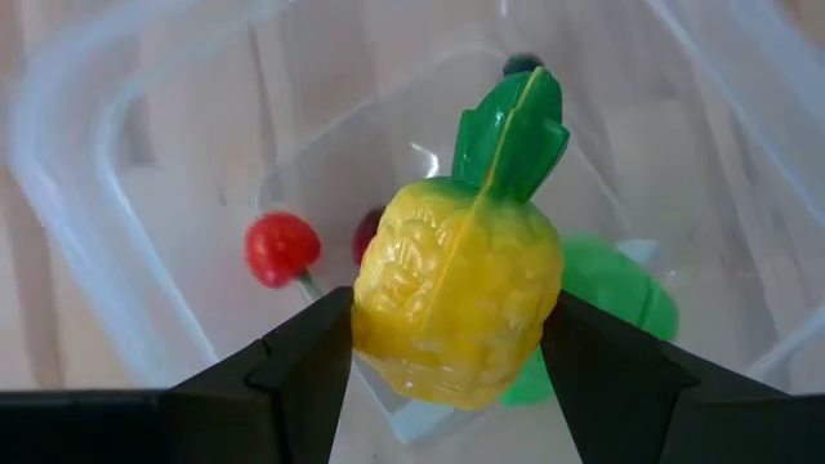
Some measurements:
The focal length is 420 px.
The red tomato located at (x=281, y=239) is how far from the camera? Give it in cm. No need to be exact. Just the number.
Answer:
15
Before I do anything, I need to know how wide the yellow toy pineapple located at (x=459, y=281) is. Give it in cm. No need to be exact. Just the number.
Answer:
4
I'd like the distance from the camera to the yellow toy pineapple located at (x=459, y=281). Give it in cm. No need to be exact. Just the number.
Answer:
8
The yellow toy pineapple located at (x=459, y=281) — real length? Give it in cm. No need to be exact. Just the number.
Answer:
8
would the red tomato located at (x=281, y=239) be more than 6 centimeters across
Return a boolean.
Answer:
False
